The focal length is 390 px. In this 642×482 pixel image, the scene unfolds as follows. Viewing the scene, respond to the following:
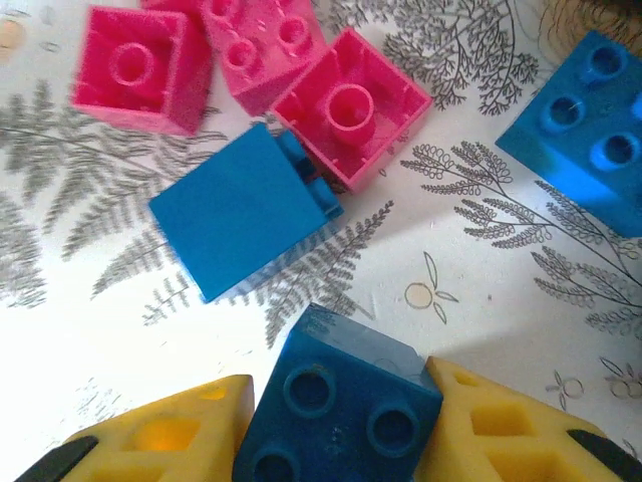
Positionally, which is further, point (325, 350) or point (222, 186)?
point (222, 186)

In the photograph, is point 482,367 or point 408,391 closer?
point 408,391

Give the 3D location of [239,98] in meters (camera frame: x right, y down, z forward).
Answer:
(-0.026, -0.043, 0.118)

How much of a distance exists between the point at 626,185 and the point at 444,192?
4.6cm

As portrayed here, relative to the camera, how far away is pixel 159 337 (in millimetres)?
134

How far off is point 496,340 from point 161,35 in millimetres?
139

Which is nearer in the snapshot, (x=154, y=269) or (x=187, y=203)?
(x=187, y=203)

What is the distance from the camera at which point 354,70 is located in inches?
4.51

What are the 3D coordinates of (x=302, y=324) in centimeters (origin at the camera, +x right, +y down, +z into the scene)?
(-0.4, 1.7, 8.1)

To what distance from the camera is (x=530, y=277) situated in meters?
0.119

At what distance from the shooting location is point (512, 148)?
11.7 cm

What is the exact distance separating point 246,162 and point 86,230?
0.258 ft

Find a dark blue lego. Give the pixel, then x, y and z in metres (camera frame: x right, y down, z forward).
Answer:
(341, 402), at (0.003, 0.030, 0.072)

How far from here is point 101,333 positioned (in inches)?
5.40

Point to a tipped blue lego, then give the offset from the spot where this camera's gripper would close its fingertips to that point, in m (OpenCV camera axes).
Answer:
(241,211), offset (-0.022, -0.043, 0.006)

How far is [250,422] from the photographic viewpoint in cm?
8.1

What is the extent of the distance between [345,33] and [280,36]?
1.9 centimetres

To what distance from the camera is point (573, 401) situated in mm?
115

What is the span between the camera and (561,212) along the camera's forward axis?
0.388ft
